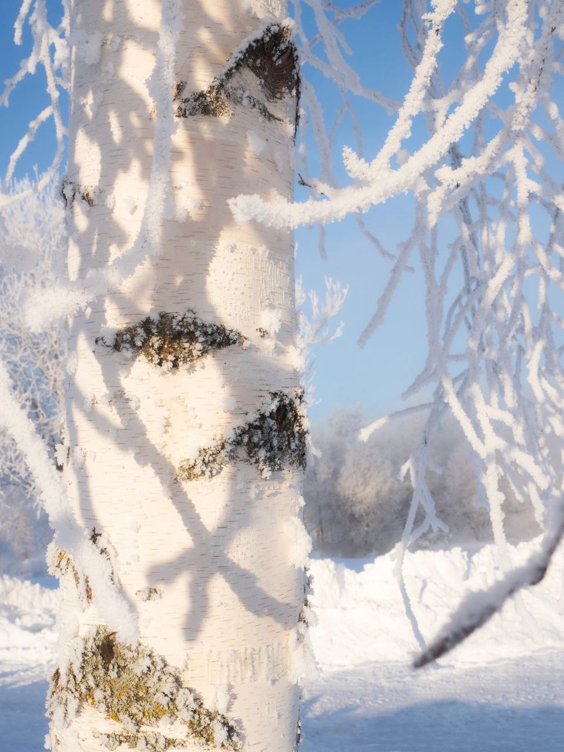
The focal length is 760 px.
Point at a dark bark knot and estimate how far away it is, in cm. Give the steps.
Position in the image: (174, 339)
Endpoints: (96, 341), (244, 338)
Size in the image = sqrt((244 - 96)^2 + (341 - 338)^2) = 148 px
Real size ≈ 14.5 cm
Depth = focal length * real size / size in the image = 760 * 14.5 / 148 = 74.5 cm
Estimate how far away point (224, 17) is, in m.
0.784
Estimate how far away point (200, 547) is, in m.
0.720
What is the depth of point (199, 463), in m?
0.725
